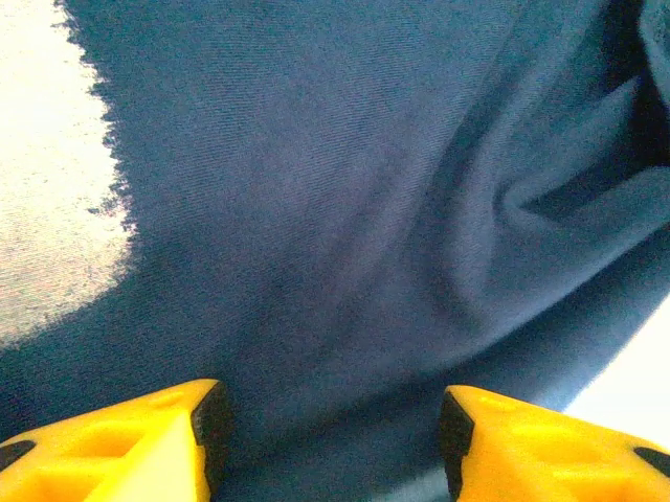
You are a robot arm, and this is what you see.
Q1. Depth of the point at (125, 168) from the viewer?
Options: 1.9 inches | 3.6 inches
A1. 3.6 inches

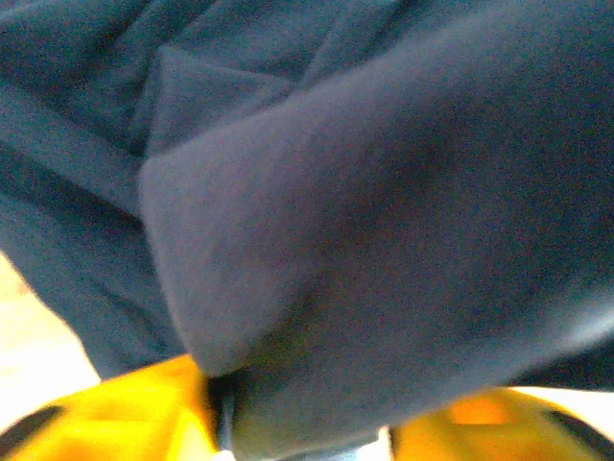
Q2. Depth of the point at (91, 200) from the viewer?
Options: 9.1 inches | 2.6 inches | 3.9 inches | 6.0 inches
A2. 6.0 inches

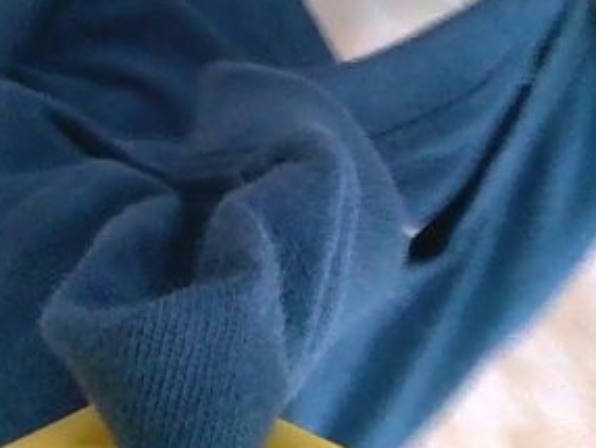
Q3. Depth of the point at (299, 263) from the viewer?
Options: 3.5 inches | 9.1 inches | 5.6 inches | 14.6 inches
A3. 3.5 inches

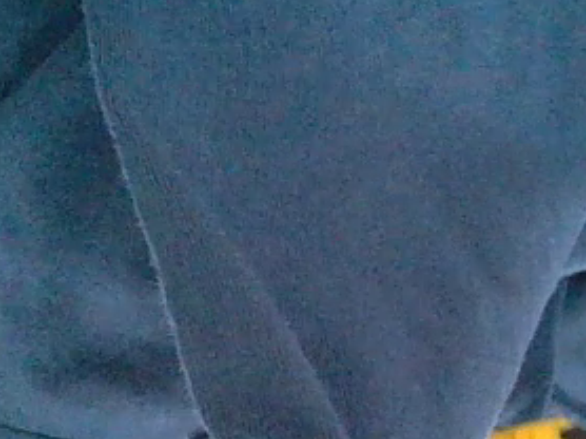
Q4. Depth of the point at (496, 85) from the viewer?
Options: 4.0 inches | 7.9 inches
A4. 7.9 inches

